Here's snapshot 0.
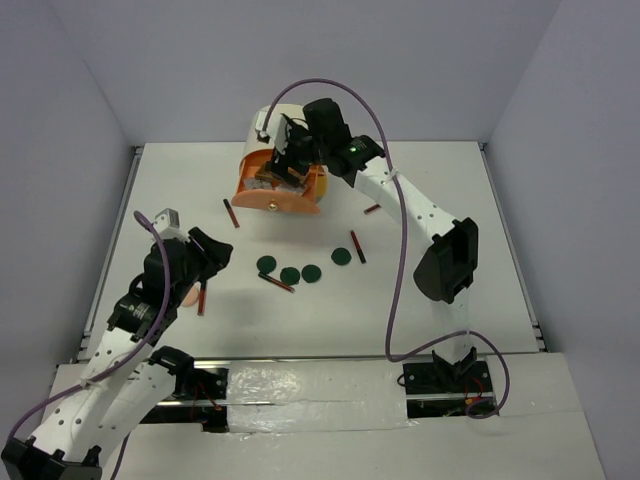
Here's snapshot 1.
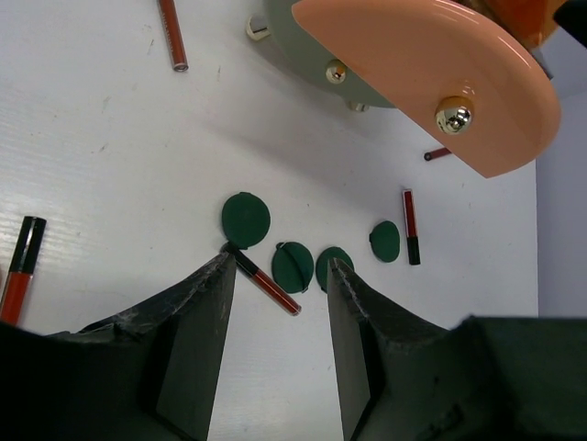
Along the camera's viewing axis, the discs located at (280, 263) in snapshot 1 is 36.3 cm out.
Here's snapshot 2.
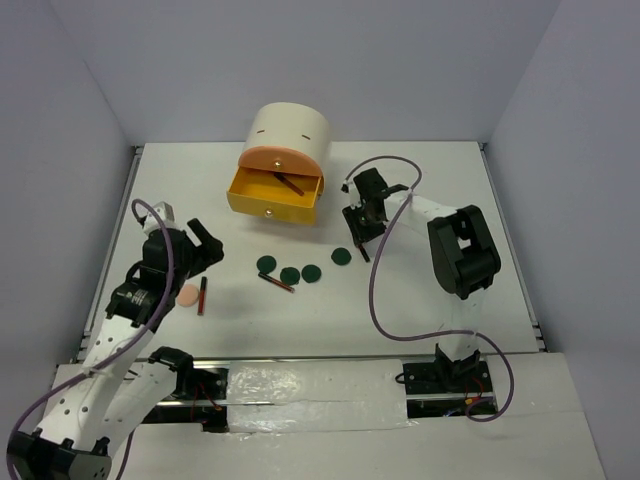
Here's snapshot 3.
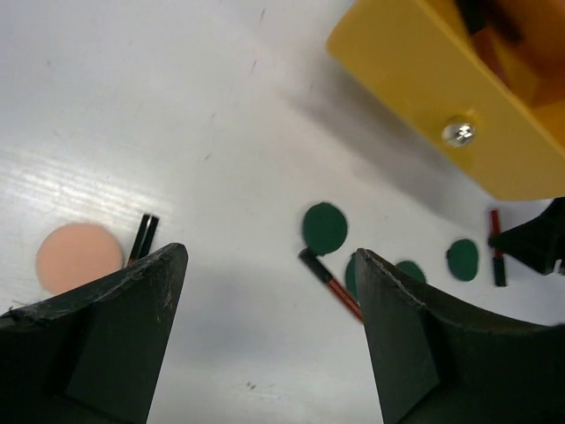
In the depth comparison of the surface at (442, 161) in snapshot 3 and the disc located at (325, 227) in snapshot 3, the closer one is the disc located at (325, 227) in snapshot 3.
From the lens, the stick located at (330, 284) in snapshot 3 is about 34.6 cm away.
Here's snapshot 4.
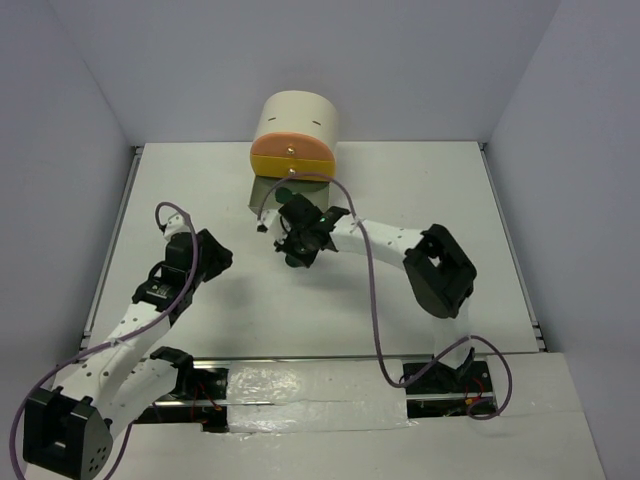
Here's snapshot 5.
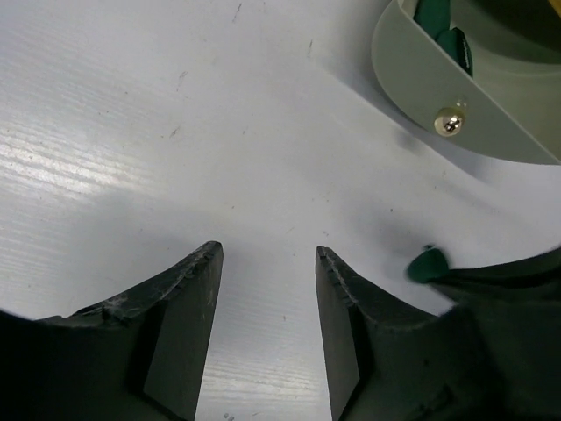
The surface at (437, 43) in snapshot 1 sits 18.5 cm from the camera.
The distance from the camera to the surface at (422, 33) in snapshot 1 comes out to 18.2 cm.
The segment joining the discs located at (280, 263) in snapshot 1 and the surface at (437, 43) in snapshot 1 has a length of 23.9 cm.
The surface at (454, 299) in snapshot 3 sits 9.0 cm from the camera.
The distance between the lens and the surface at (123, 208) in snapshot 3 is 28.3 cm.
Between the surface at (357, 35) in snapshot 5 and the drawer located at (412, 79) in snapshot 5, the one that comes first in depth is the drawer located at (412, 79) in snapshot 5.
